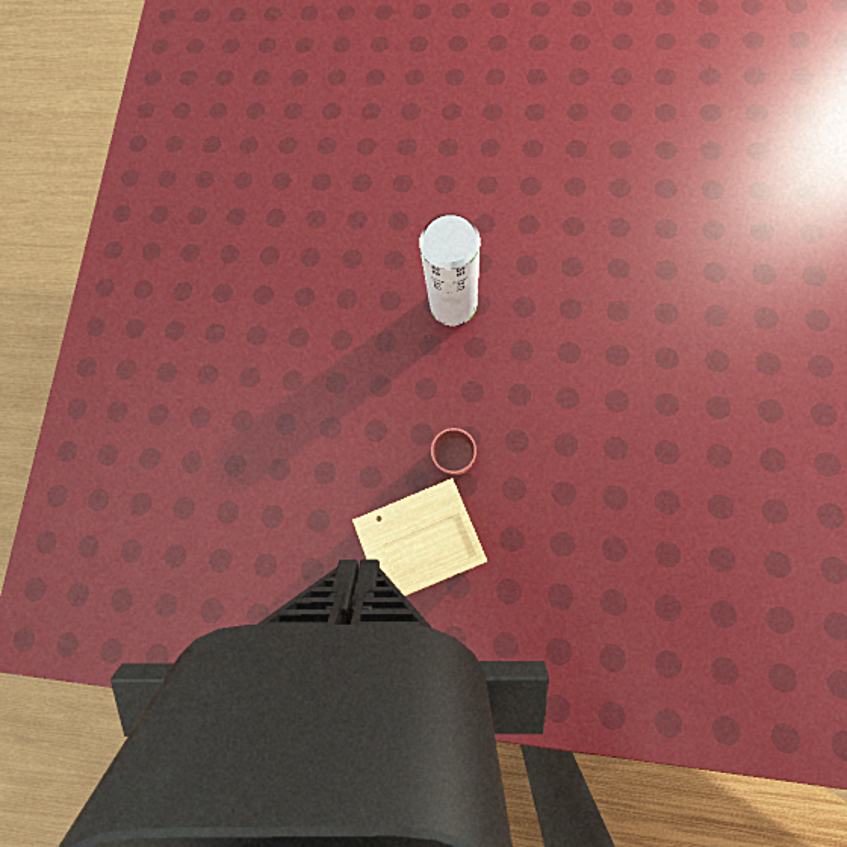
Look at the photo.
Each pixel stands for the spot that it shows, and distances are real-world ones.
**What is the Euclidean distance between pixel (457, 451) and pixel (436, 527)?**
Approx. 3.7in

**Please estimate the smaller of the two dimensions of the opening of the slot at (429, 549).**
Approx. 1.6in

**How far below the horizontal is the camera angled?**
Approx. 78°

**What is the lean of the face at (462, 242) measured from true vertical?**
Approx. 90°

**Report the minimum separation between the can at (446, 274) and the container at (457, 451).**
Approx. 4.9in

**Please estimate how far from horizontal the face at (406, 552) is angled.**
Approx. 0°

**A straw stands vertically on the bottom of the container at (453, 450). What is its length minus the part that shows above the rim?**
Approx. 1.4in

